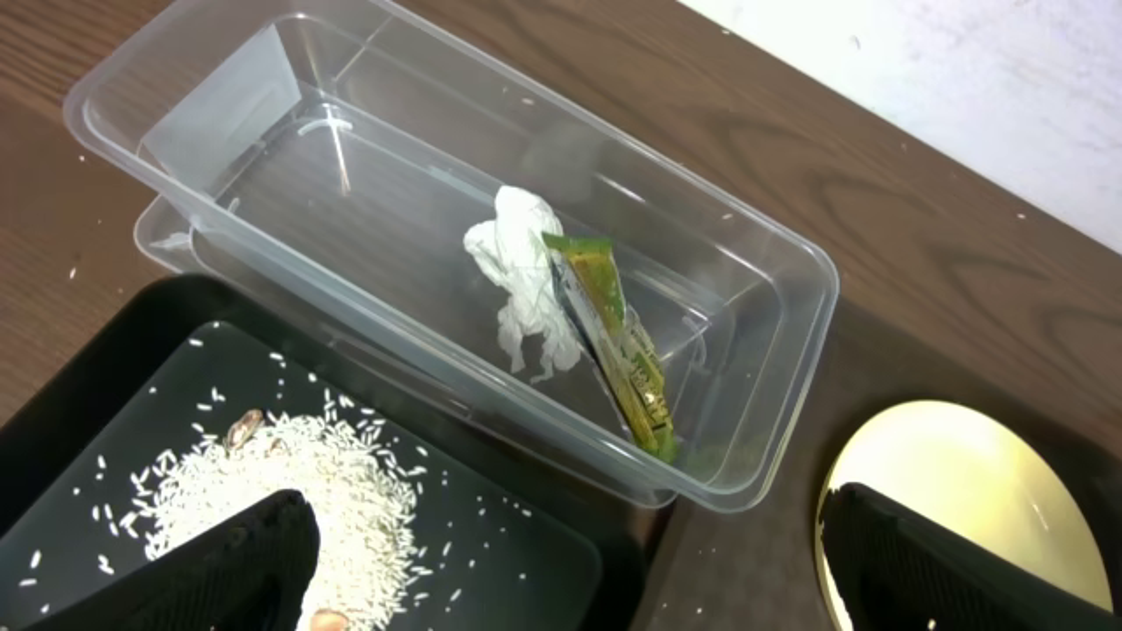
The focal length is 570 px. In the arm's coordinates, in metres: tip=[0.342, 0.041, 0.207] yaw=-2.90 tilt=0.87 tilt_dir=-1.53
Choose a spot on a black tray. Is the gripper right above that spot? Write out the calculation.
Black tray: at (509, 561)
Where the gripper would land: (464, 538)
Error right in the image ≈ 0.024 m
Error up in the image ≈ -0.011 m
Image right, in the arm's axes = (cos(yaw), sin(yaw)) = (cos(-2.90), sin(-2.90)) = (-0.971, -0.239)
Image up, in the arm's axes = (-sin(yaw), cos(yaw)) = (0.239, -0.971)
Move = error right * image right + error up * image up = 0.024 * (-0.971, -0.239) + (-0.011) * (0.239, -0.971) = (-0.026, 0.005) m
New position = tip + move = (0.342, 0.041) + (-0.026, 0.005) = (0.316, 0.046) m
Length of the move = sqrt((-0.026)^2 + 0.005^2) = 0.026 m
Lined up (within 0.02 m)? 0.026 >= 0.02, so no
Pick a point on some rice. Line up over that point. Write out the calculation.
Rice: at (281, 474)
Where the gripper would land: (464, 538)
Error right in the image ≈ -0.092 m
Error up in the image ≈ 0.028 m
Image right, in the arm's axes = (cos(yaw), sin(yaw)) = (cos(-2.90), sin(-2.90)) = (-0.971, -0.239)
Image up, in the arm's axes = (-sin(yaw), cos(yaw)) = (0.239, -0.971)
Move = error right * image right + error up * image up = -0.092 * (-0.971, -0.239) + 0.028 * (0.239, -0.971) = (0.096, -0.005) m
New position = tip + move = (0.342, 0.041) + (0.096, -0.005) = (0.438, 0.036) m
Length of the move = sqrt(0.096^2 + (-0.005)^2) = 0.096 m
Lined up before the move (within 0.02 m)? 0.096 >= 0.02, so no
